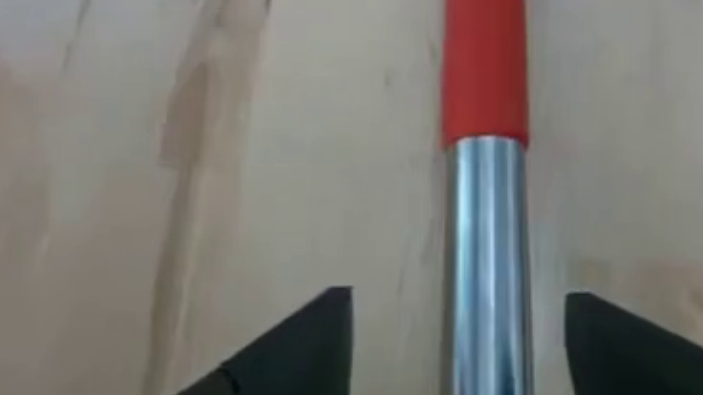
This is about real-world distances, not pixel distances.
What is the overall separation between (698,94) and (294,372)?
0.144 m

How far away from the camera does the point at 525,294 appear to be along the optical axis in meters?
0.128

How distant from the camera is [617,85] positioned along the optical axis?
6.58 inches

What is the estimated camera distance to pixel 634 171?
0.522 feet

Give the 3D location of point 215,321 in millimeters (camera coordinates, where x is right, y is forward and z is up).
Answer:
(-34, 161, -32)

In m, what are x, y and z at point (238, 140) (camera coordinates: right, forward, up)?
(-0.031, 0.176, 0.016)

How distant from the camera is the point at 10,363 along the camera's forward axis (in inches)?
6.46

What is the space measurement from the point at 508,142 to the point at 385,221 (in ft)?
0.130

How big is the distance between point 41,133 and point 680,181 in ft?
0.582

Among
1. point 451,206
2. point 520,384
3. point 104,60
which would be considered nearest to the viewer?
point 520,384

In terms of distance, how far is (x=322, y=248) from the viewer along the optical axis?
163 millimetres

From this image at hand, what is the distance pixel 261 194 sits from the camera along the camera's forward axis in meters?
0.170

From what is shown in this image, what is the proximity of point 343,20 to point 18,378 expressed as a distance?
5.09 inches

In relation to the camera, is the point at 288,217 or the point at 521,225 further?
the point at 288,217

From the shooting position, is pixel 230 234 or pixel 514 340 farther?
pixel 230 234

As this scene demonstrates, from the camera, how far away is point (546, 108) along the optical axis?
0.550 feet

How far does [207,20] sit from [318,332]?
0.131 metres

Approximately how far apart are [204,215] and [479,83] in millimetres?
80

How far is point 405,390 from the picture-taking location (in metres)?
0.150

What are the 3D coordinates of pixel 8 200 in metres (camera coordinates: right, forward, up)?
(-0.094, 0.179, -0.001)

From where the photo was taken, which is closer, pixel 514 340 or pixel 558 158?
pixel 514 340

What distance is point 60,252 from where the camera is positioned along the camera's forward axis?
172 mm

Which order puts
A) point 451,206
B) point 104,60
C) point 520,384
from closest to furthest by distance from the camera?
point 520,384, point 451,206, point 104,60
